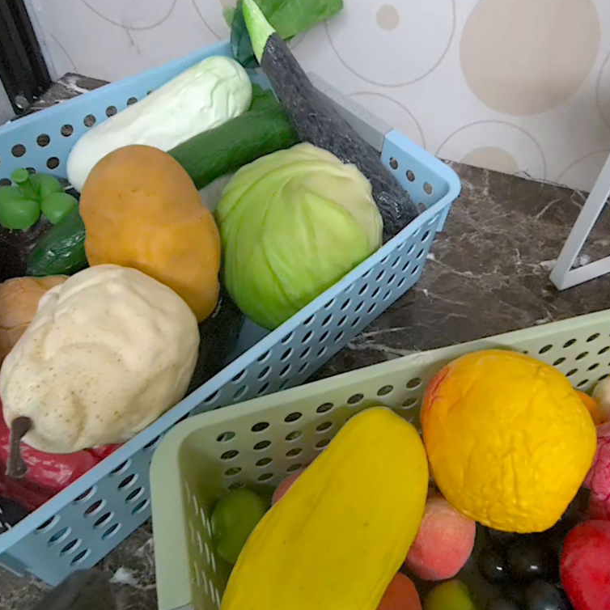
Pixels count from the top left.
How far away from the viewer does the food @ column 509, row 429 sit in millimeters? 211 millimeters
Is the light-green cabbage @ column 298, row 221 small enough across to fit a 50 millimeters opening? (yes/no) no
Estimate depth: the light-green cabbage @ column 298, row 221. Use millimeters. 271 millimeters
